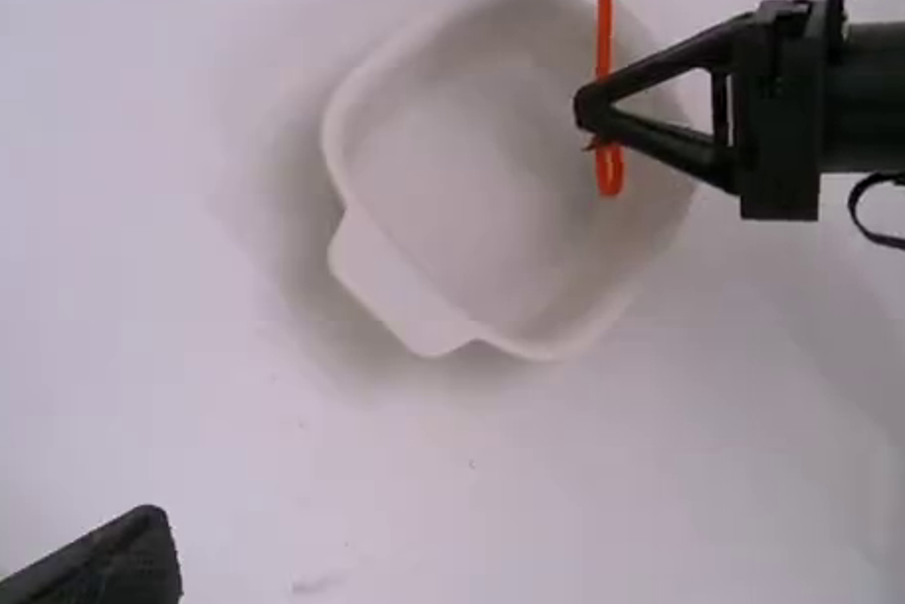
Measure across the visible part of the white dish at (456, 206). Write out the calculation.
Real size ≈ 15.2 cm
Opposite edges: (399, 34), (581, 344)
Apparent size = sqrt((581 - 399)^2 + (344 - 34)^2) = 359 px
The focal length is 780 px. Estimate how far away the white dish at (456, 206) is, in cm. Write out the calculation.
Distance from the camera = focal length * real size / apparent size = 780 * 15.2 / 359 = 33.0 cm
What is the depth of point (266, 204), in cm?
30.2
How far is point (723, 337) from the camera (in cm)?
41.7
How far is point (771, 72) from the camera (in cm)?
26.9
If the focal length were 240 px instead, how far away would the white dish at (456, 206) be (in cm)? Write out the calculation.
Distance from the camera = focal length * real size / apparent size = 240 * 15.2 / 359 = 10.2 cm
